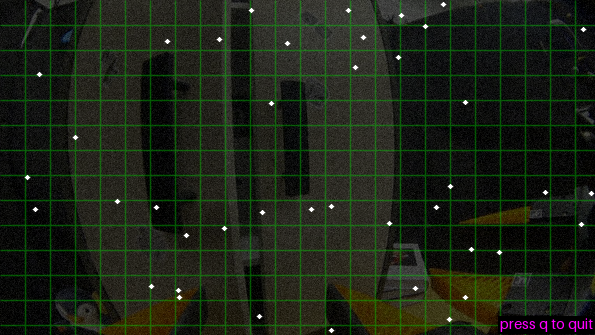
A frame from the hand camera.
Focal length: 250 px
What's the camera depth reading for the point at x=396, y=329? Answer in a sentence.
The camera is 8.0 cm from the point at x=396, y=329.
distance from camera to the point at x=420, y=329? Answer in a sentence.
The point at x=420, y=329 sits about 7.7 cm away.
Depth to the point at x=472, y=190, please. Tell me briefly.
Maybe 68.2 cm.
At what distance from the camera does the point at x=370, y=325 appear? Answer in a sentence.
It's roughly 8.7 cm from the lens.
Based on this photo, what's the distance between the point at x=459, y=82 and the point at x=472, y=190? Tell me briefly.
Looks like 40.7 cm.
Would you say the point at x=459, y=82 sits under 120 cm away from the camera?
Yep
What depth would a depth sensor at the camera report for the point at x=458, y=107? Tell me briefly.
Estimated at 66.6 cm.
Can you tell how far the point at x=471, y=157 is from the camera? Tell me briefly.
68.2 cm from the camera.
